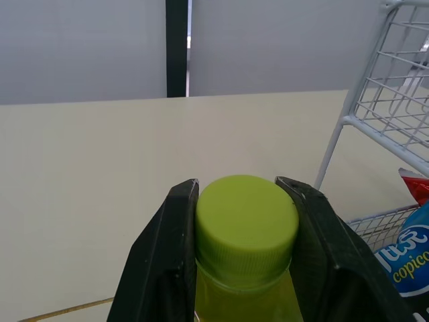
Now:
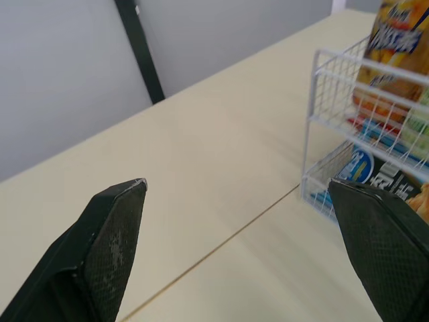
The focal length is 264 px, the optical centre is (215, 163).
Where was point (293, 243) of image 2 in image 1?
out of view
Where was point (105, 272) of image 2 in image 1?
on the gripper
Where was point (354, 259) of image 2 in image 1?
on the gripper
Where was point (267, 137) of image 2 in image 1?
[270, 173]
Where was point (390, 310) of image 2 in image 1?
on the gripper
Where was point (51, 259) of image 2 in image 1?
on the gripper
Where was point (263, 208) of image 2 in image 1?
hidden
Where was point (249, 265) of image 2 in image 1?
out of view
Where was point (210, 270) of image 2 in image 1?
out of view
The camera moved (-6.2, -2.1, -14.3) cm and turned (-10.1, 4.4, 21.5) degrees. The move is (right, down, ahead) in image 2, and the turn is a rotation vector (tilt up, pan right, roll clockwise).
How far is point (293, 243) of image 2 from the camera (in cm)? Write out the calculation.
Match in image 1: out of view, so can't triangulate
Estimated depth ≈ 34.5 cm
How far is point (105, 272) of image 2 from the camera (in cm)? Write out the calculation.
Match in image 1: it moves with the camera, so can't triangulate
Estimated depth ≈ 6.5 cm
